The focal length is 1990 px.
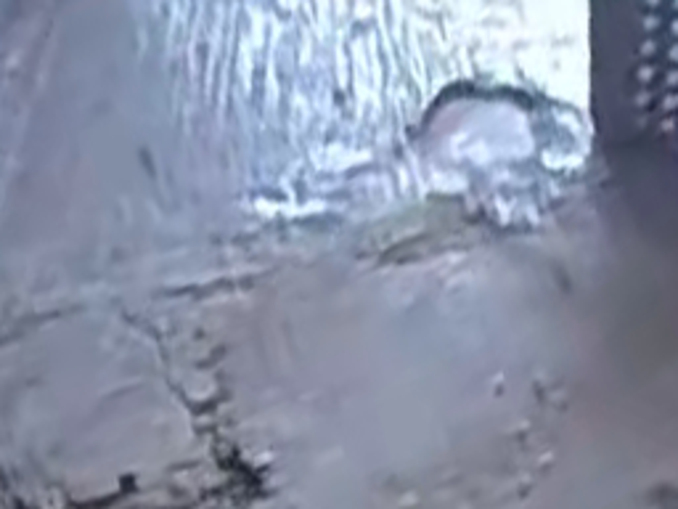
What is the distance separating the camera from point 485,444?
0.891 meters

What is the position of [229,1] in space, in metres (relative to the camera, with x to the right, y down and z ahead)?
(-0.061, -0.143, 1.141)

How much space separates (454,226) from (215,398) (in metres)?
0.167

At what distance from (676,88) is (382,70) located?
0.178 metres

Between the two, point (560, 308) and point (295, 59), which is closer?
point (560, 308)

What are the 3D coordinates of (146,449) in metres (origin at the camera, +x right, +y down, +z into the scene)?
(-0.085, 0.087, 0.900)

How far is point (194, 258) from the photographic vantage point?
3.333ft

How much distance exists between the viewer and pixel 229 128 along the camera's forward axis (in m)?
1.085

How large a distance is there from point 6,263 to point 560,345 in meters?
0.331

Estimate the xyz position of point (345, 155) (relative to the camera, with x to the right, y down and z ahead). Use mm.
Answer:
(4, -53, 1076)

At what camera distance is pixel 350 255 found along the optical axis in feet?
3.269

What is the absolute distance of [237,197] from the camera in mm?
1049

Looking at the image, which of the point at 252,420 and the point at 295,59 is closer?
the point at 252,420

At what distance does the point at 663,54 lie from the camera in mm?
1026

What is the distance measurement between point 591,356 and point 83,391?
236 millimetres

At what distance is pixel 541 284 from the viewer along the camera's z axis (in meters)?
0.988

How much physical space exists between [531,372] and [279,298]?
0.134m

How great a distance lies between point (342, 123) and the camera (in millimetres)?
1091

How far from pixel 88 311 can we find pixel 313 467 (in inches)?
6.56

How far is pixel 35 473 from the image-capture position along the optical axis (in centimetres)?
91.4
